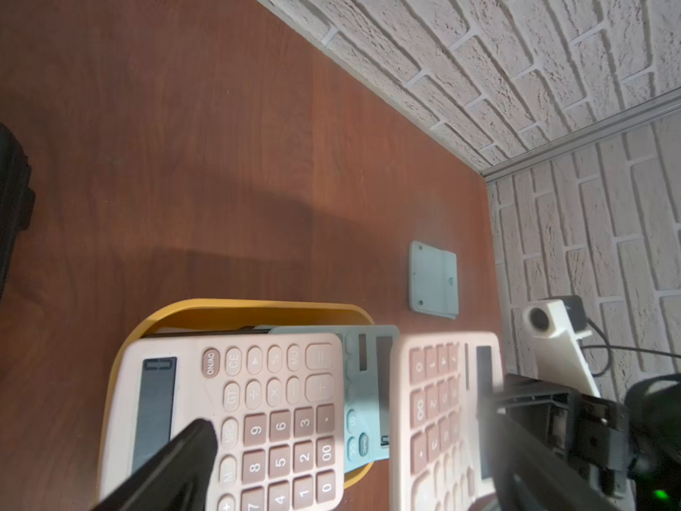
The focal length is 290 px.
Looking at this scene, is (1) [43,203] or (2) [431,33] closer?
(1) [43,203]

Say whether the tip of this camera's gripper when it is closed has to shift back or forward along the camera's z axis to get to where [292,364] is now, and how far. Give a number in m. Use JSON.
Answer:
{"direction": "forward", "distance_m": 0.110}

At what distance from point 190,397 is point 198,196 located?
18.9 centimetres

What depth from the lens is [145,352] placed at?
17.2cm

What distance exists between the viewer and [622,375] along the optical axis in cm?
56.1

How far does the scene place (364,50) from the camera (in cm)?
49.5

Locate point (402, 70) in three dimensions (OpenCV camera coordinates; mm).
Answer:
(114, -316, 529)

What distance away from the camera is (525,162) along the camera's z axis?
0.748m

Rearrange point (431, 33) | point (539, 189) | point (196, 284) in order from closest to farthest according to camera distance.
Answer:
point (196, 284)
point (431, 33)
point (539, 189)

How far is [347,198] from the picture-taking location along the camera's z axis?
433mm

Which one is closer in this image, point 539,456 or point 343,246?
point 539,456

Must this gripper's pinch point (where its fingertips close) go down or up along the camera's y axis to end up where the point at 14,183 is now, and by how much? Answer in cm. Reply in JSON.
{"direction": "up", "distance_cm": 9.4}

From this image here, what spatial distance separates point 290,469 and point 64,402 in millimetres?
169

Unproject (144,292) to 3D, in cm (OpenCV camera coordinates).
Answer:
(-16.7, 3.0, 25.2)

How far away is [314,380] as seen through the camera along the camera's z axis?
0.208m

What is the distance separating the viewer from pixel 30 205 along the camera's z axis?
21.4cm

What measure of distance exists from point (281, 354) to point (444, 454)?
0.121 metres

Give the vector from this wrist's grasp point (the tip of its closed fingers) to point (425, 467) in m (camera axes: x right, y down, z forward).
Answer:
(0.044, 0.061, 0.065)

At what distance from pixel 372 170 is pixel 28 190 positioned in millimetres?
395

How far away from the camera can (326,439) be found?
0.203 metres

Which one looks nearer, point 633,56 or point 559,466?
point 559,466

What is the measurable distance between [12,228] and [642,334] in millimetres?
907

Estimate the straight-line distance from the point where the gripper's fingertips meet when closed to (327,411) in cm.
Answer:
12.7

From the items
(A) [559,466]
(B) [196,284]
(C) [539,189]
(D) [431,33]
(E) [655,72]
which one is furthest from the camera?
(C) [539,189]

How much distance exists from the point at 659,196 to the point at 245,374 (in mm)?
828

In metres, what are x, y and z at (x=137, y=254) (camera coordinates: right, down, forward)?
(-0.174, 0.000, 0.254)

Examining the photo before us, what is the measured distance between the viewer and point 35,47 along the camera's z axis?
24.0 cm
